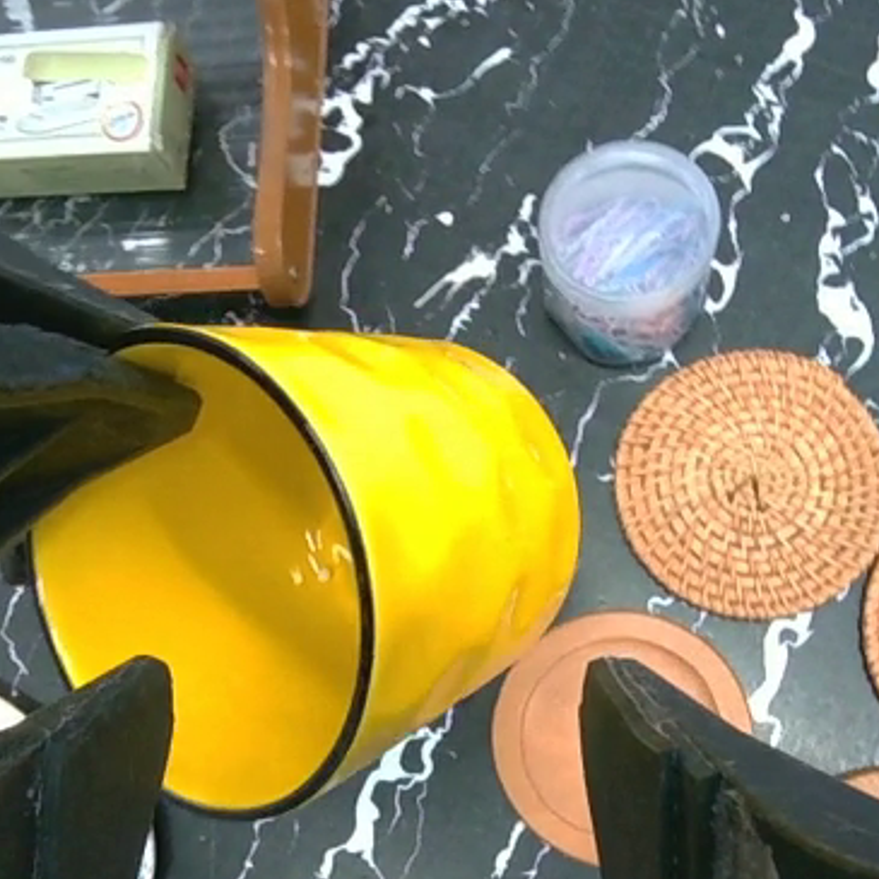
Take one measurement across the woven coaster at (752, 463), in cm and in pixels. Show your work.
Real size ~ 9.6 cm
Opposite edges: (712, 360), (796, 611)
Size in the image = sqrt((796 - 712)**2 + (611 - 360)**2) = 265 px
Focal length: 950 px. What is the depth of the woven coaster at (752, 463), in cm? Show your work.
Depth = focal length * real size / size in the image = 950 * 9.6 / 265 = 34.4 cm
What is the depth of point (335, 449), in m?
0.145
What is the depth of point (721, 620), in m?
0.338
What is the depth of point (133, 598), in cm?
20.3
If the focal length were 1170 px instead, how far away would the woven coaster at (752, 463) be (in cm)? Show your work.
Depth = focal length * real size / size in the image = 1170 * 9.6 / 265 = 42.4 cm
